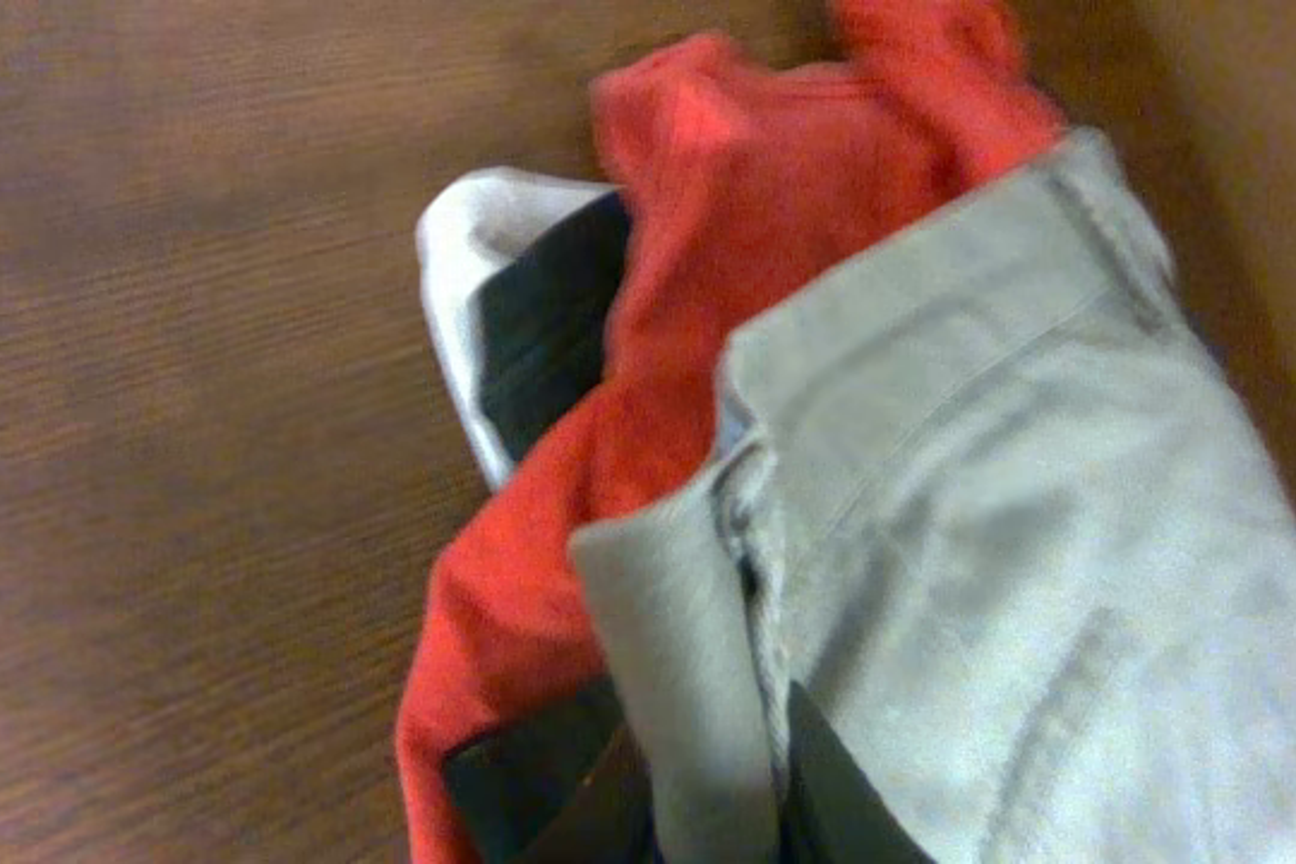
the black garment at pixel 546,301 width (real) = 31 millimetres
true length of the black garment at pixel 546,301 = 51 millimetres
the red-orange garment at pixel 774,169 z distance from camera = 199 millimetres
